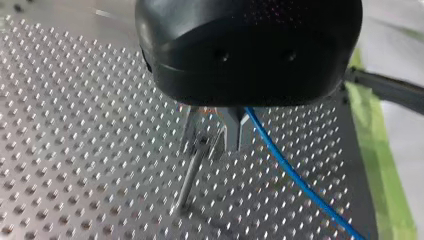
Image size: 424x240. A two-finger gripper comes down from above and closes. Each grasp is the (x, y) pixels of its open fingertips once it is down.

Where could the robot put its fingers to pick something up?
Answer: [[176, 160], [213, 169]]

